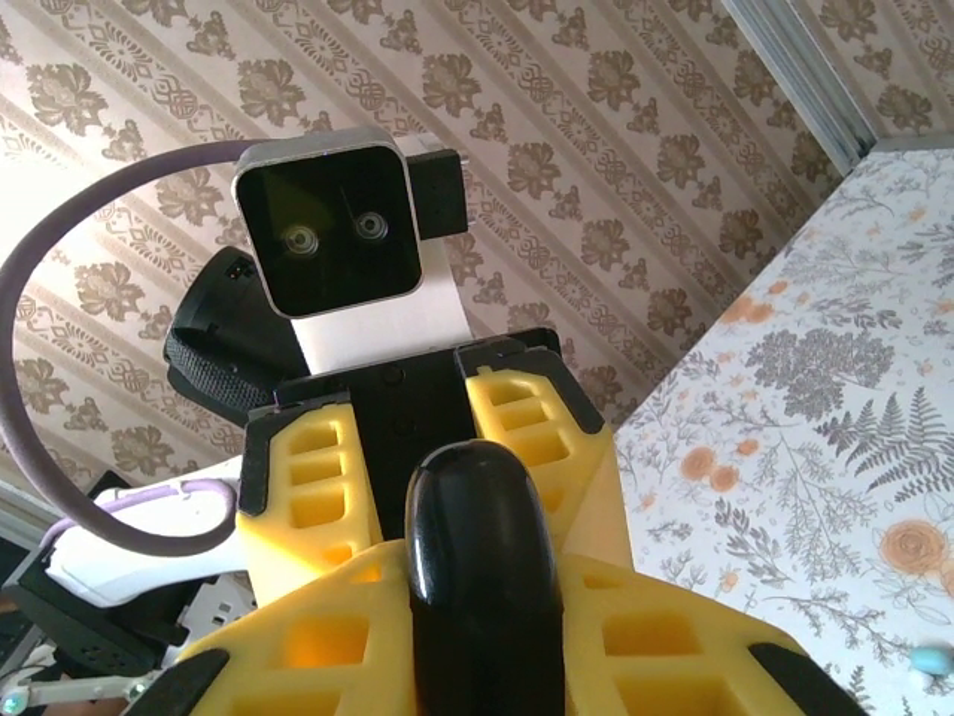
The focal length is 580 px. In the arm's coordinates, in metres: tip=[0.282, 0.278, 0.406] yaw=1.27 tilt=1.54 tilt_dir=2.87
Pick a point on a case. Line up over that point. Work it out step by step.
Case: at (482, 583)
Spot straight below the gripper: (488, 579)
Gap right in the picture: about 0.010 m
Gap up in the picture: about -0.015 m
Picture right, in the arm's axes = (cos(yaw), sin(yaw)) = (cos(1.27), sin(1.27)) = (0.296, 0.955)
Picture up, in the arm's axes = (-sin(yaw), cos(yaw)) = (-0.955, 0.296)
Move = gap right * picture right + gap up * picture up = 0.010 * (0.296, 0.955) + (-0.015) * (-0.955, 0.296) = (0.017, 0.005) m
Target = tip + move = (0.282, 0.278) + (0.017, 0.005) = (0.299, 0.283) m
Distance to move = sqrt(0.017^2 + 0.005^2) = 0.018 m
Lined up before the move (within 0.02 m)? 0.018 < 0.02, so yes
